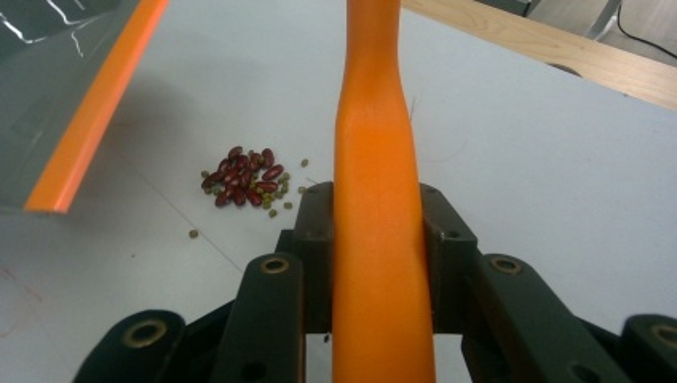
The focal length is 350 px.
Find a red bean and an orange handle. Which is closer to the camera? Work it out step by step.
Red bean: pixel (273, 171), depth ≈ 23.8 cm
Orange handle: pixel (382, 326), depth ≈ 7.3 cm
Compare the depths: 7.3 < 23.8
Closer: orange handle
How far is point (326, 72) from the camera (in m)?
0.303
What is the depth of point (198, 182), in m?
0.240
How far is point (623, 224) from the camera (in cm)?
21.0
